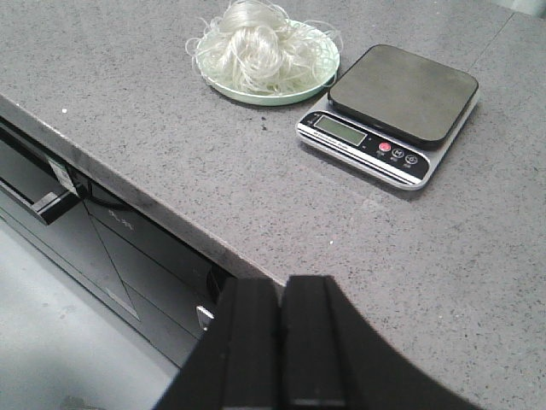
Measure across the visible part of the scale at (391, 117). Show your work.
Physical span ≈ 14.1 cm
Opposite edges: (335, 83), (452, 141)
Span in pixels = √((452 − 335)² + (141 − 83)²) = 131 px
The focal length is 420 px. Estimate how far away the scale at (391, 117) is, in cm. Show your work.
Depth = focal length × physical span ÷ span in pixels = 420 × 14.1 ÷ 131 = 45.2 cm
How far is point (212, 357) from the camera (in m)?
0.078
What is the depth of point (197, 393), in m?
0.069
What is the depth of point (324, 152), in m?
0.458
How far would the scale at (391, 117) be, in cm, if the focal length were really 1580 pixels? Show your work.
Depth = focal length × physical span ÷ span in pixels = 1580 × 14.1 ÷ 131 = 170.1 cm
